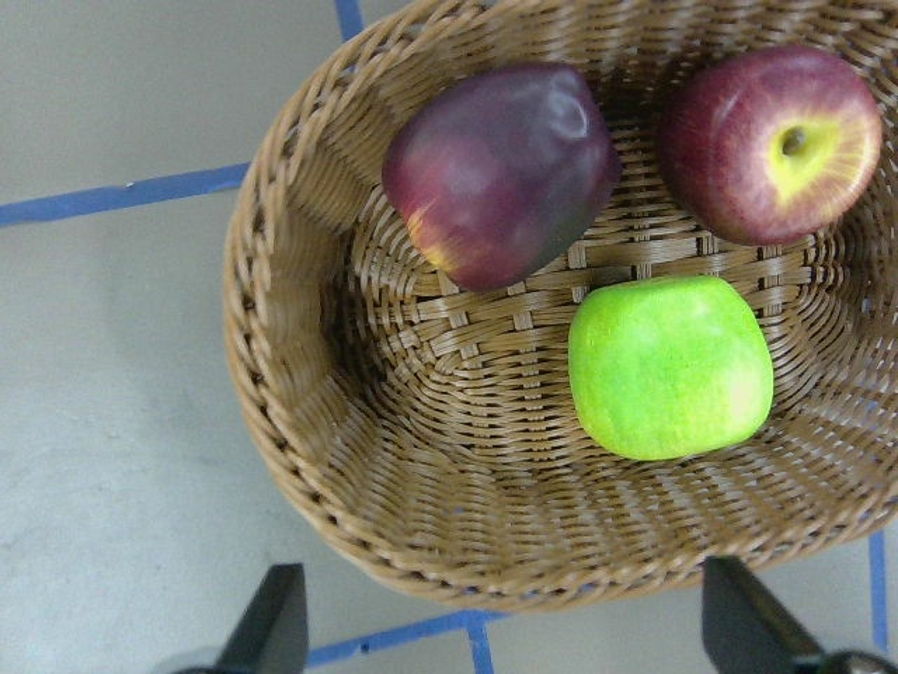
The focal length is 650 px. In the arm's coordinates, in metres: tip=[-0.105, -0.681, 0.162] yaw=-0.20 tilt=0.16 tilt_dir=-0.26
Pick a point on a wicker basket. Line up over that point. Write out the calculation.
Wicker basket: pixel (323, 423)
Spot straight below the gripper: (431, 433)
Gap right in the image ~ -0.047 m
Gap up in the image ~ 0.015 m
Image right, in the arm's axes = (cos(yaw), sin(yaw)) = (cos(-0.20), sin(-0.20)) = (0.980, -0.199)
Image up, in the arm's axes = (-sin(yaw), cos(yaw)) = (0.199, 0.980)
Move = gap right * image right + gap up * image up = -0.047 * (0.980, -0.199) + 0.015 * (0.199, 0.980) = (-0.043, 0.024) m
Target = tip + move = (-0.105, -0.681) + (-0.043, 0.024) = (-0.148, -0.657) m
Distance to move = sqrt((-0.043)**2 + 0.024**2) = 0.049 m
Lined up already (within 0.02 m)? 0.049 >= 0.02, so no
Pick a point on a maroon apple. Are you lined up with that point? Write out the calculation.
Maroon apple: pixel (497, 167)
Spot straight below the gripper: (431, 433)
Gap right in the image ~ 0.017 m
Gap up in the image ~ 0.109 m
Image right, in the arm's axes = (cos(yaw), sin(yaw)) = (cos(-0.20), sin(-0.20)) = (0.980, -0.199)
Image up, in the arm's axes = (-sin(yaw), cos(yaw)) = (0.199, 0.980)
Move = gap right * image right + gap up * image up = 0.017 * (0.980, -0.199) + 0.109 * (0.199, 0.980) = (0.038, 0.103) m
Target = tip + move = (-0.105, -0.681) + (0.038, 0.103) = (-0.067, -0.578) m
Distance to move = sqrt(0.038**2 + 0.103**2) = 0.110 m
Lined up (within 0.02 m)? 0.110 >= 0.02, so no
